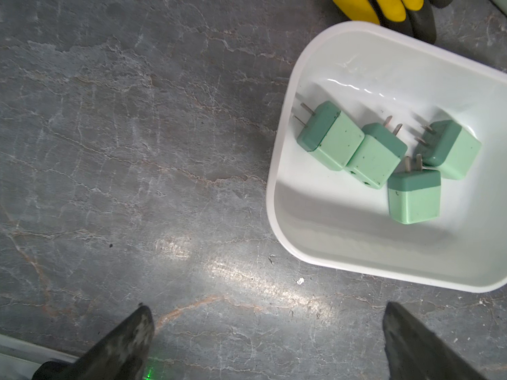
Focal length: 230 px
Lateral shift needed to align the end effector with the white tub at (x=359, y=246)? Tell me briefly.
Something like 3.7 inches right.

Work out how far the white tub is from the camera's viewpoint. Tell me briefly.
Approximately 8.9 inches.

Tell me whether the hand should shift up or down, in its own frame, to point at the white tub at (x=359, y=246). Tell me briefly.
Move the gripper down.

